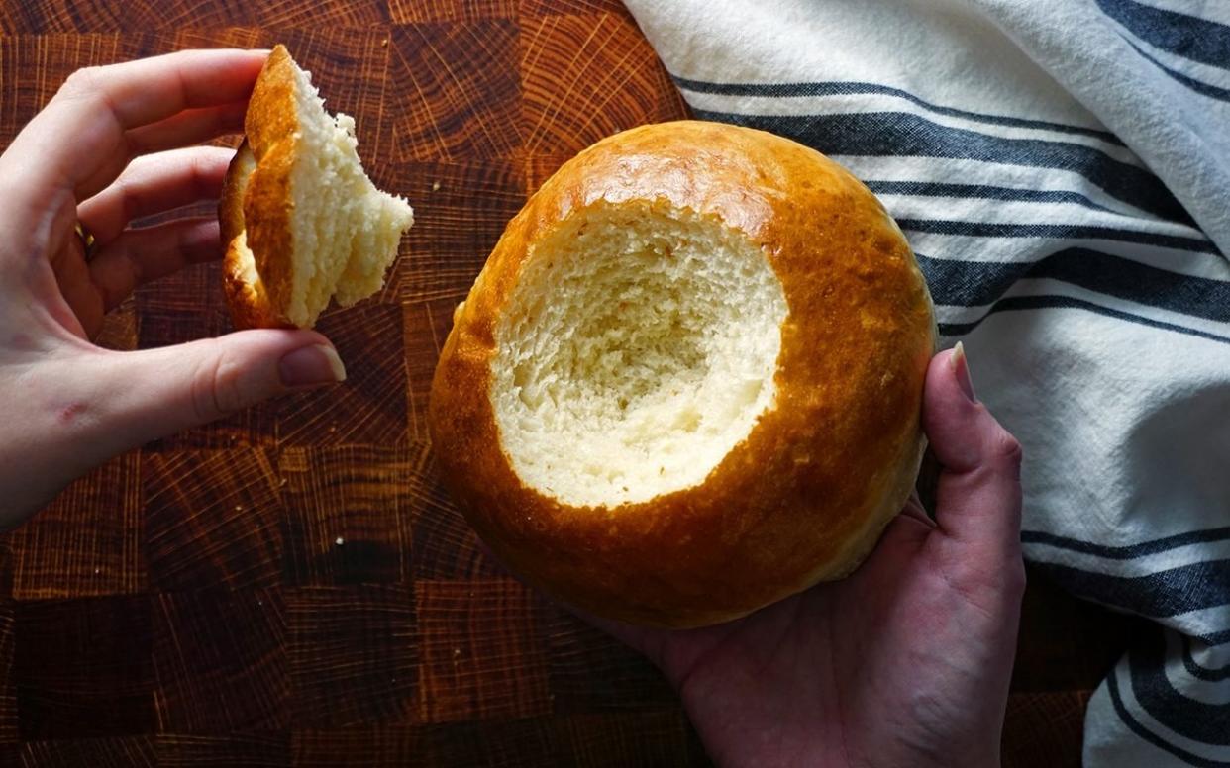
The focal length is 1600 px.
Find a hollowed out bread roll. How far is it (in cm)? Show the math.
Pixel: (687, 376)
Edge pixels: (518, 571), (854, 181)
Size in pixels = √((854 − 518)² + (571 − 181)²) = 515 px
Real size ≈ 13.9 cm
Depth = focal length × real size / size in pixels = 1600 × 13.9 / 515 = 43.2 cm
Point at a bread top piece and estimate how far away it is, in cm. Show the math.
Pixel: (300, 209)
Edge pixels: (283, 47), (310, 325)
Size in pixels = √((310 − 283)² + (325 − 47)²) = 279 px
Real size ≈ 7.6 cm
Depth = focal length × real size / size in pixels = 1600 × 7.6 / 279 = 43.6 cm
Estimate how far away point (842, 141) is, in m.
0.516
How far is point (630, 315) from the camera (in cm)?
45.1
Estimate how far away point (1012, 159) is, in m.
0.512
